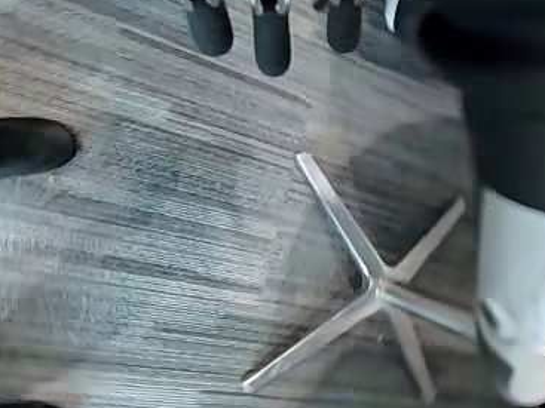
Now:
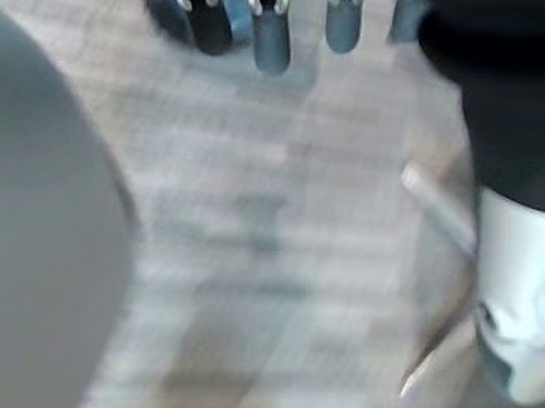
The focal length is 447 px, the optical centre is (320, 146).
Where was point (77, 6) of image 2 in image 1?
out of view
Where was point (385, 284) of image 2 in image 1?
[250, 272]
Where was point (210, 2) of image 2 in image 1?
on the gripper
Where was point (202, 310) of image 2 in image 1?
[25, 273]
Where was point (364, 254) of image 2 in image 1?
[234, 238]
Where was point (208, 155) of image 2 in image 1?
[68, 98]
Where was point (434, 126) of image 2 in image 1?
[342, 116]
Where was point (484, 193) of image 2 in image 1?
on the gripper
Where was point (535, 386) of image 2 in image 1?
on the gripper
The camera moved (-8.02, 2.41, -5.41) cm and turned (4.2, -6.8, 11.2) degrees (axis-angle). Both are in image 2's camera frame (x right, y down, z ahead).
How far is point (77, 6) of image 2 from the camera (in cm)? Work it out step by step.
Match in image 1: out of view, so can't triangulate
Estimated depth ≈ 59.7 cm
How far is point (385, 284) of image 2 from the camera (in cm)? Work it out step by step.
Match in image 1: (250, 272)
Lens distortion: small
Without the rotation = (250, 272) rotated by (-4.2, 6.8, -11.2) degrees = (332, 313)
Disparity in x = 332 − 385 = -53 px
Pixels from centre = 332 − 320 = 12 px
Depth = (focal length × move right − pixels from centre × move ahead) ÷ disparity = (447 × (-8.02) − 12 × (-5.41)) ÷ (-53) = (-3584.94 − (-64.92)) ÷ (-53) = -3520.02 ÷ (-53) = 66.4 cm
